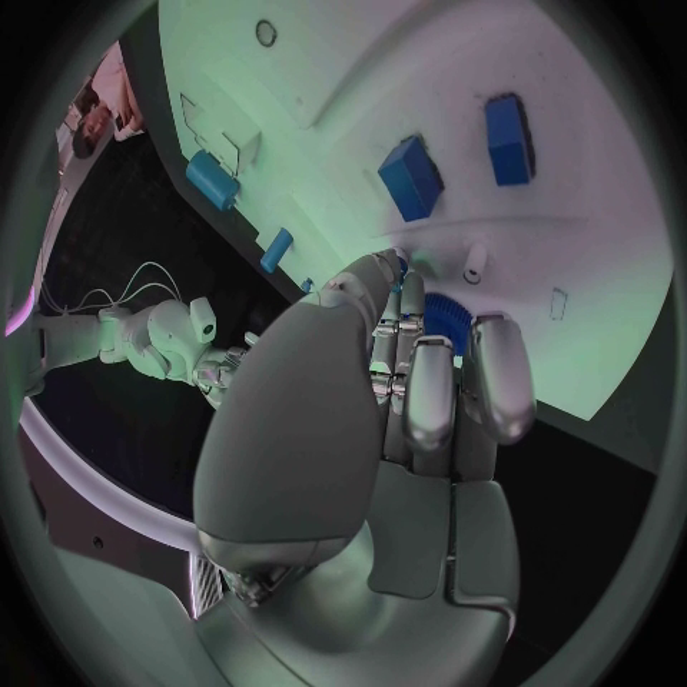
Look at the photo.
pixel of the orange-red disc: No orange-red disc in view.
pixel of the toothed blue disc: (447, 311)
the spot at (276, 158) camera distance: 11.3 centimeters.
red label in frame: N.
